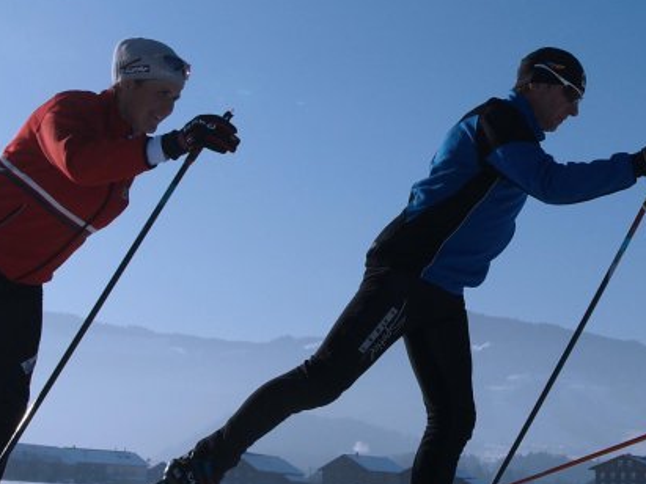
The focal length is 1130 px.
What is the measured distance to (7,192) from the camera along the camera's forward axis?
155 inches

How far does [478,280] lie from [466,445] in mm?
684

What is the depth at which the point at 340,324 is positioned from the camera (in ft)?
13.6

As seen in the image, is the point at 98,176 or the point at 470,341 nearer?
the point at 98,176

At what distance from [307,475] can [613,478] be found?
15540 mm

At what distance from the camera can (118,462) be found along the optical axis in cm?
5180

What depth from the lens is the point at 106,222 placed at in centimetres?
405

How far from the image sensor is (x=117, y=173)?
3744 mm

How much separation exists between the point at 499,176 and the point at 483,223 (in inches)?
7.8

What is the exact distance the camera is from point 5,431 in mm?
3978

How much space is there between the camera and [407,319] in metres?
4.20

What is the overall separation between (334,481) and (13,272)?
48.4 m

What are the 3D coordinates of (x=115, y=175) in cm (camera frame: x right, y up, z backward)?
(-66, 22, -375)

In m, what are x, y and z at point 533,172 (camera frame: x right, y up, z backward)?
(0.73, 0.24, -3.82)

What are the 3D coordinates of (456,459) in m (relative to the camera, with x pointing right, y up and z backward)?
(0.52, -0.84, -4.39)

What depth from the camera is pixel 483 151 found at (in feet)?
13.3

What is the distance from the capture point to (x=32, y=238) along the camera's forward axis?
12.9ft

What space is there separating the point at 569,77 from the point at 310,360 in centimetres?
140

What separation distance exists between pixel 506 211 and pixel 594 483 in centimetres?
4408
